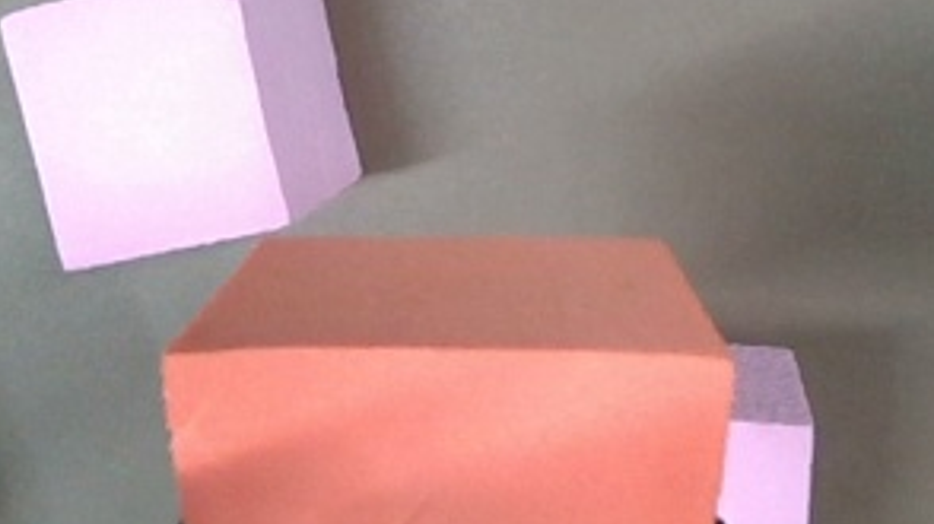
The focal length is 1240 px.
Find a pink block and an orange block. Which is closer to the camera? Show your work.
Pink block: at (179, 93), depth: about 28.5 cm
Orange block: at (452, 443), depth: about 13.3 cm
Depths: 13.3 < 28.5
Closer: orange block
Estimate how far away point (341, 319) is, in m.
0.143
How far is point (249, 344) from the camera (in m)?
0.134
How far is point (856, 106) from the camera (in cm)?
32.4
